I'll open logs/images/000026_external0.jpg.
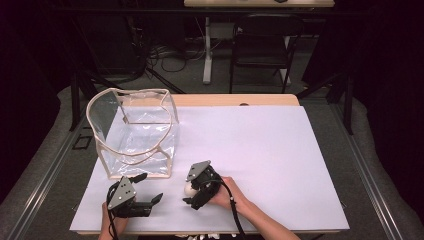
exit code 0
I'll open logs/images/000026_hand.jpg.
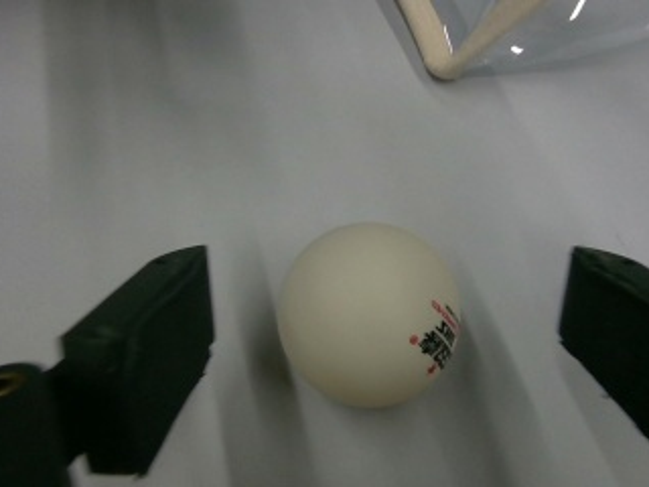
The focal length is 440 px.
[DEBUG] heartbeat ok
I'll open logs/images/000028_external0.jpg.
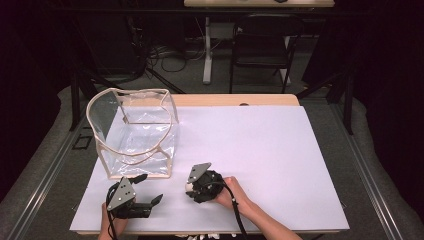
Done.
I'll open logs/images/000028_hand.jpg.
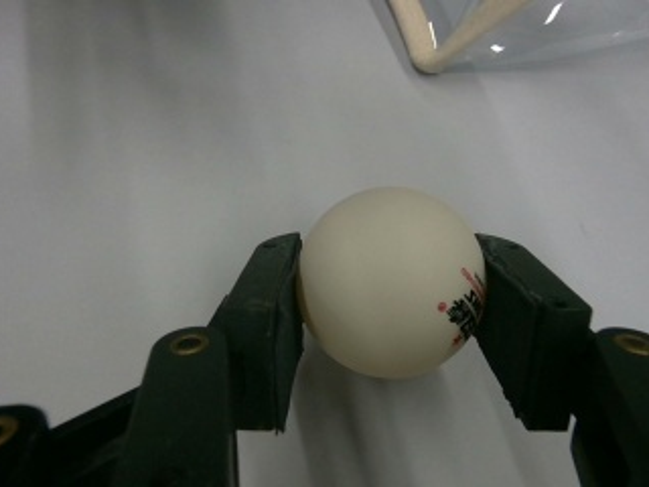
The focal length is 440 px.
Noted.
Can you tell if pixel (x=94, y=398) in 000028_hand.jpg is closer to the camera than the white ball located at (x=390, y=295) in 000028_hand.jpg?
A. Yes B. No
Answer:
B
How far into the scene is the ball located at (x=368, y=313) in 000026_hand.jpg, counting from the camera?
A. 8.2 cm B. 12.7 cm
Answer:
A
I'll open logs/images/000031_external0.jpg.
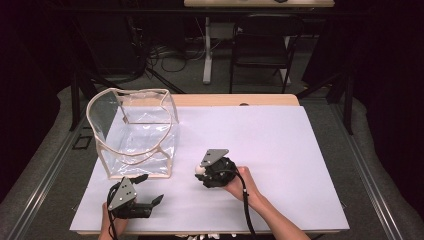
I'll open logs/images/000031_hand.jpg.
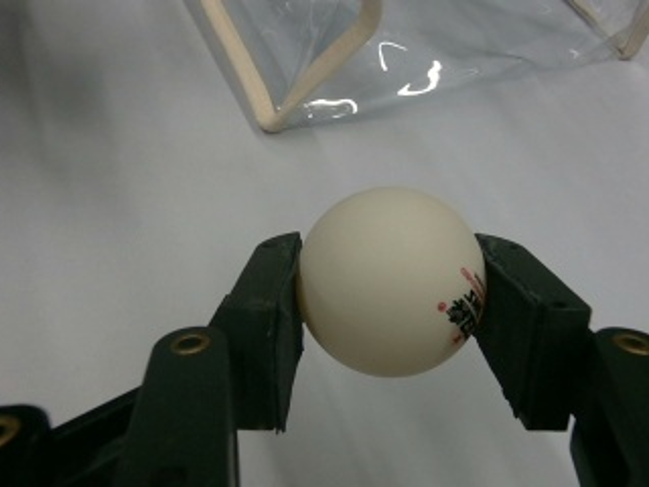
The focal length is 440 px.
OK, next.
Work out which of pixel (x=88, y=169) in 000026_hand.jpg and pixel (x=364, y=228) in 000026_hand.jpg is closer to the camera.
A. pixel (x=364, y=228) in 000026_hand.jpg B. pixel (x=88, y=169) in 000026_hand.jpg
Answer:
A
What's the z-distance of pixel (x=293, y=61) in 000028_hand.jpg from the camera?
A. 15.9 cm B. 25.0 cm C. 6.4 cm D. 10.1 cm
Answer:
A
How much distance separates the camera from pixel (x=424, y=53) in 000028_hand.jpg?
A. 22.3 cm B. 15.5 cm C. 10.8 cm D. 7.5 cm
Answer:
B
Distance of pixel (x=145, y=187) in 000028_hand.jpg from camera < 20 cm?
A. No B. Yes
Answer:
B
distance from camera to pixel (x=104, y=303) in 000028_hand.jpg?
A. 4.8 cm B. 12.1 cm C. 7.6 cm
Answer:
B
